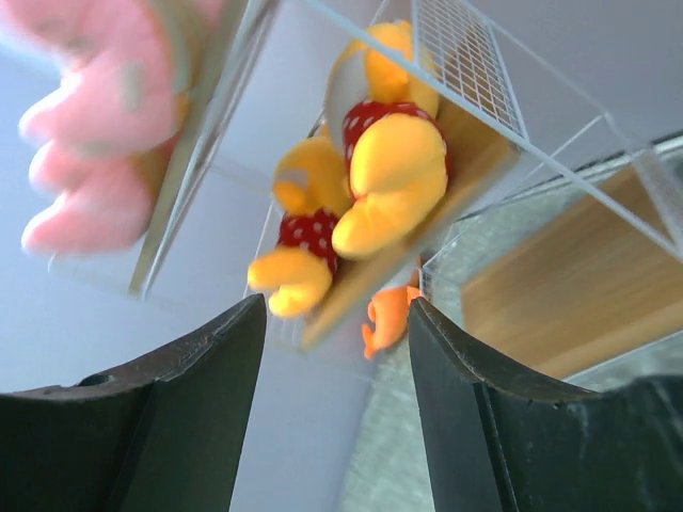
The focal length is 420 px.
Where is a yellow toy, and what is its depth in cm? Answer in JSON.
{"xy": [397, 192], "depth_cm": 25.1}
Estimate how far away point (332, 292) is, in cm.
39.8
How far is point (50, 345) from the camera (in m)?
0.601
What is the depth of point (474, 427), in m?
0.068
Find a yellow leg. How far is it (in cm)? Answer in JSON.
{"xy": [380, 219], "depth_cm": 26.5}
